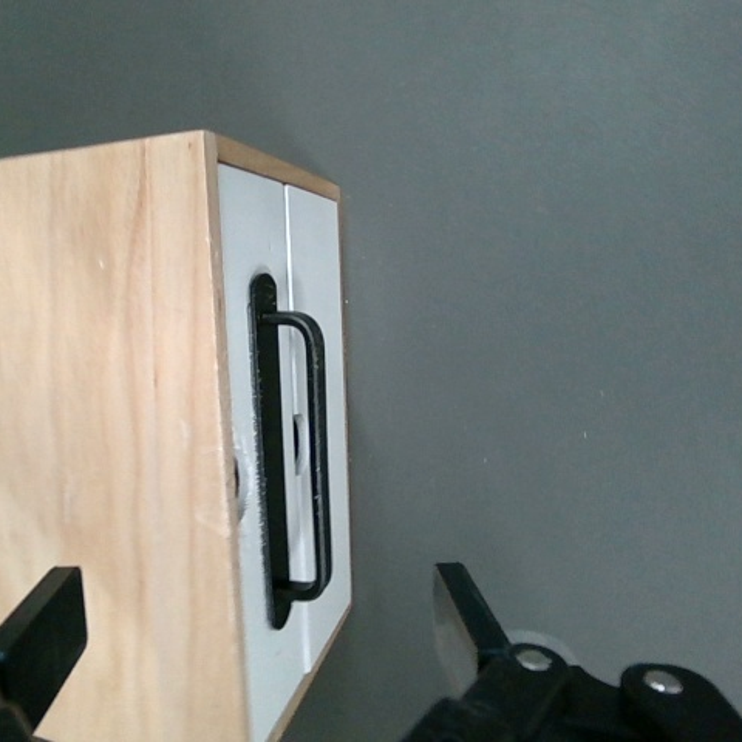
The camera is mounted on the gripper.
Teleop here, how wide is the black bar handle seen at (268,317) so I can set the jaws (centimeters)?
Close to 4.0 cm.
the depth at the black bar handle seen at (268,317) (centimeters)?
Maybe 32.1 cm.
